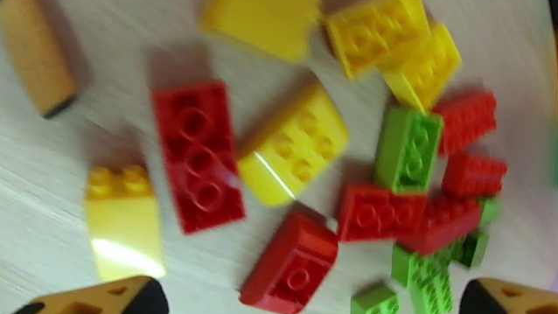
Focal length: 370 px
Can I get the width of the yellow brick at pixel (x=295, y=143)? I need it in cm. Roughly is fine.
4 centimetres
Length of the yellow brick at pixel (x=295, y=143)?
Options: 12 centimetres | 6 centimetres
6 centimetres
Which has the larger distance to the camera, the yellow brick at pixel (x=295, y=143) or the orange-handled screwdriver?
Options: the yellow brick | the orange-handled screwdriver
the yellow brick
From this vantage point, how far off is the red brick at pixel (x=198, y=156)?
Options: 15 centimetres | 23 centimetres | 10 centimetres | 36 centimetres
15 centimetres
